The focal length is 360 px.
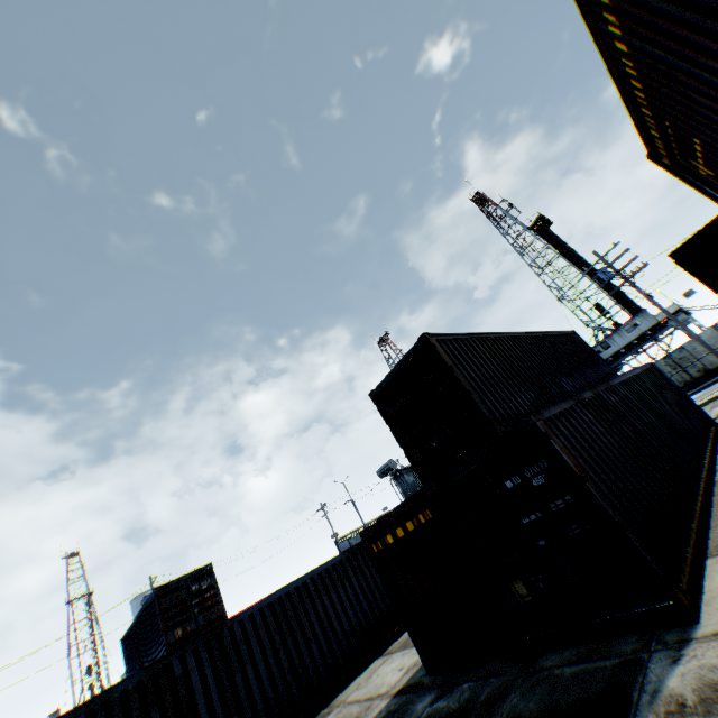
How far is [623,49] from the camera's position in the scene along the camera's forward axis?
410 centimetres

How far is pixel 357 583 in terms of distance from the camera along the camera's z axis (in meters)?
11.9

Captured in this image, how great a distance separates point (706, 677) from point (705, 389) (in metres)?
32.8

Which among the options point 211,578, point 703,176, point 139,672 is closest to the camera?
point 703,176

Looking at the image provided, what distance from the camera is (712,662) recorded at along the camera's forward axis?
3633mm

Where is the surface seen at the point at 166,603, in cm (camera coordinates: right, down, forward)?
(-863, 1094, 1609)

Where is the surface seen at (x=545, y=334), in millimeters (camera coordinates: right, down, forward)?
(7500, -968, 14414)

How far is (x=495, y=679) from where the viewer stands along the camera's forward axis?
575 centimetres

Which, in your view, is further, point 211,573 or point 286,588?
point 211,573

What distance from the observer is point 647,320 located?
116 feet

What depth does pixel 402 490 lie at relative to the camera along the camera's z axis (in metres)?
28.2

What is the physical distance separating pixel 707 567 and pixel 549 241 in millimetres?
48846

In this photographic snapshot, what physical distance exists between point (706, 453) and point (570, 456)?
7.48 meters

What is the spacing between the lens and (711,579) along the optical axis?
4895 mm

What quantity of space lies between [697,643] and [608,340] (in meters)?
41.1

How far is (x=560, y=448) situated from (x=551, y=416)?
0.82 meters

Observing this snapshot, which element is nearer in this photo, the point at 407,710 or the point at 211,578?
the point at 407,710

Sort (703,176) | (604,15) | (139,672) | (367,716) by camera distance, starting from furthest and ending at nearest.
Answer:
(139,672) → (367,716) → (703,176) → (604,15)

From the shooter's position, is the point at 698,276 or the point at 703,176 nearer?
the point at 703,176

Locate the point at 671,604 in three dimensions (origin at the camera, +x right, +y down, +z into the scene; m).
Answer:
(3.92, 3.08, 4.50)

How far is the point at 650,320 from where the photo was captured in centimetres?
3534

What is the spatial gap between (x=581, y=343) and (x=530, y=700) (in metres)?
15.2

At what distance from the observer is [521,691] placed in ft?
16.6
